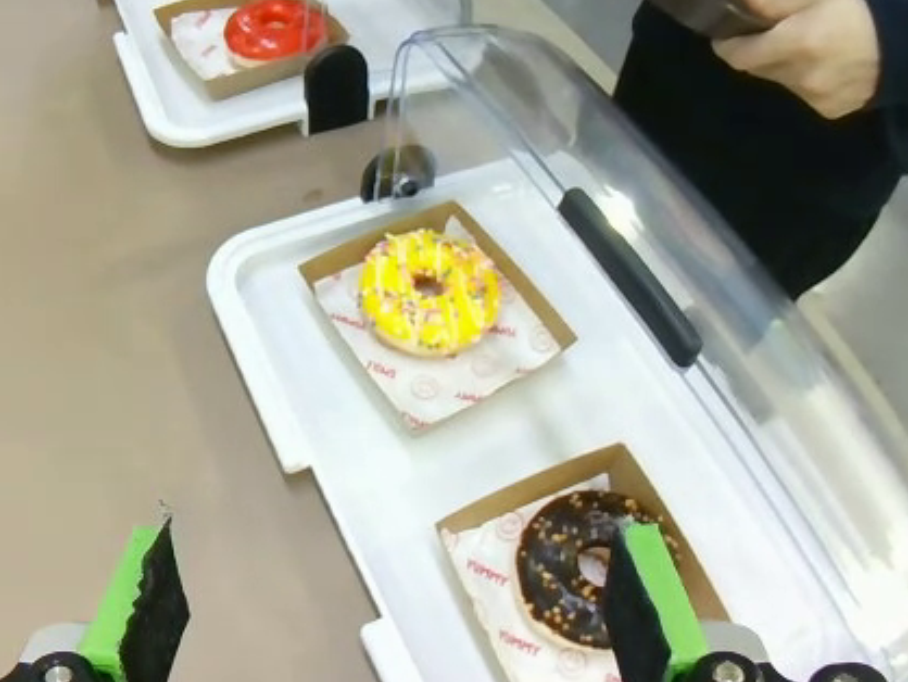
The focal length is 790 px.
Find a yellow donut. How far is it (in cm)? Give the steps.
Location: (431, 296)
Opposite edges: (359, 292), (498, 292)
Apparent size = 498 - 359 = 139 px
True size ~ 9.1 cm
Depth = focal length * true size / apparent size = 790 * 9.1 / 139 = 51.7 cm
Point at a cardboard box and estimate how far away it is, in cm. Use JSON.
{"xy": [615, 461], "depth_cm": 44.4}
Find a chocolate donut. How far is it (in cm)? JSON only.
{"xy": [581, 520], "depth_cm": 42.2}
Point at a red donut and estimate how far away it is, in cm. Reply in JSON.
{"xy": [272, 27], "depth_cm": 66.6}
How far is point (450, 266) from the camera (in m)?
0.52
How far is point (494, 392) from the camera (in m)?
0.49
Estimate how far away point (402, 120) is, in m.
0.51
